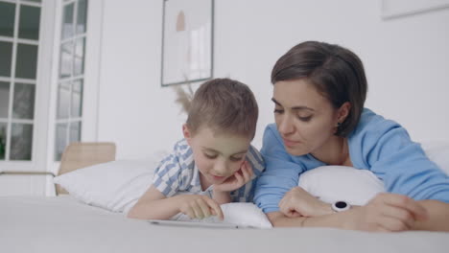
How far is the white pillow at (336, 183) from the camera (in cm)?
95.4
